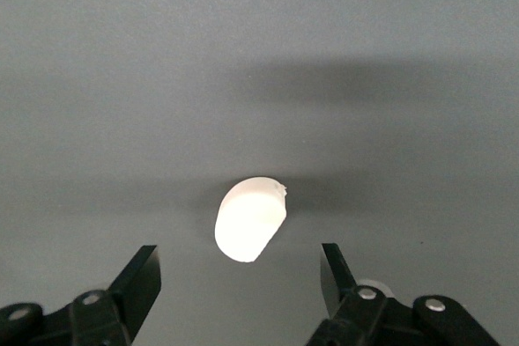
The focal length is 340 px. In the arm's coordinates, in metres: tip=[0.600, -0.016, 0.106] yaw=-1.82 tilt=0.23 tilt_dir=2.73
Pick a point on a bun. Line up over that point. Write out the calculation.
Bun: at (251, 218)
Where the gripper would land: (253, 185)
Gap right in the picture ≈ 0.000 m
Gap up in the picture ≈ -0.020 m
Picture right, in the arm's axes = (cos(yaw), sin(yaw)) = (cos(-1.82), sin(-1.82)) = (-0.247, -0.969)
Picture up, in the arm's axes = (-sin(yaw), cos(yaw)) = (0.969, -0.247)
Move = gap right × picture right + gap up × picture up = 0.000 × (-0.247, -0.969) + (-0.020) × (0.969, -0.247) = (-0.019, 0.005) m
Goal = tip + move = (0.600, -0.016) + (-0.019, 0.005) = (0.581, -0.011) m
Length of the move = √((-0.019)² + 0.005²) = 0.01965 m
Lined up to begin with (within 0.02 m)? 0.01965 < 0.02, so yes
